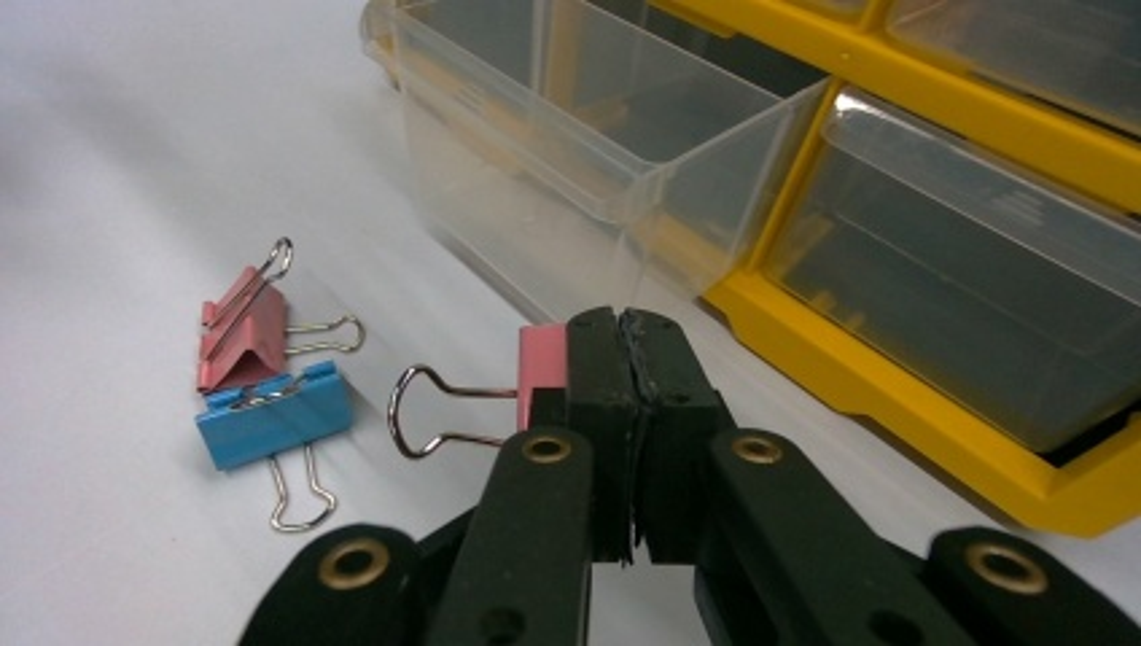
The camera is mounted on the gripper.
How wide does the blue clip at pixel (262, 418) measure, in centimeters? 2.3 cm
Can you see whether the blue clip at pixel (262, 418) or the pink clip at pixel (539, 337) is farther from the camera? The blue clip
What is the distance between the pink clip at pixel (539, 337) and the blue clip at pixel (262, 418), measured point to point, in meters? 0.112 m
